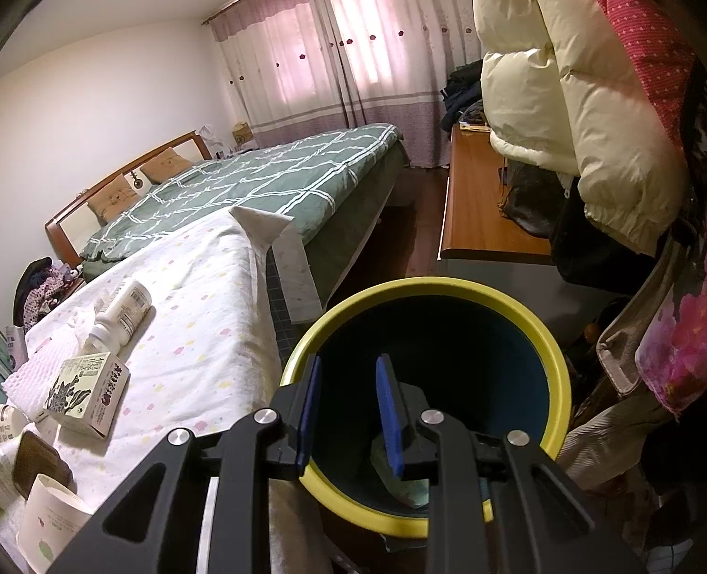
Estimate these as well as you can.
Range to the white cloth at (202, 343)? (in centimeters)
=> ~21.2 centimeters
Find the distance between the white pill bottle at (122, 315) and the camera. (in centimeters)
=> ~22.0 centimeters
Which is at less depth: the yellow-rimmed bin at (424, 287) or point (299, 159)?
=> The yellow-rimmed bin at (424, 287)
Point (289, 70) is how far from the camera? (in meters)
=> ~2.404 meters
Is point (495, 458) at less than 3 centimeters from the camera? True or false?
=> False
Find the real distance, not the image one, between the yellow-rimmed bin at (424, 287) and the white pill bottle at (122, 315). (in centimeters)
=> ~31.7 centimeters
